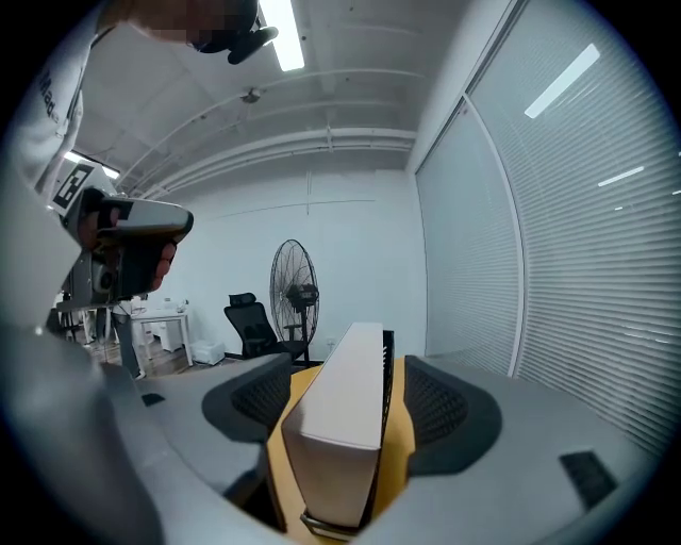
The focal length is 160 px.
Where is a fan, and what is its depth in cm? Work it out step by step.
Location: (294, 294)
Endpoints: (270, 301), (318, 301)
Size in the image = 318 - 270 = 48 px
True size ≈ 36.7 cm
Distance = focal length · true size / size in the image = 160 · 36.7 / 48 = 122.3 cm
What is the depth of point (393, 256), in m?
1.979
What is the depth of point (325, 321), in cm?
203.0
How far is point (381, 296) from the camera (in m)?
1.976
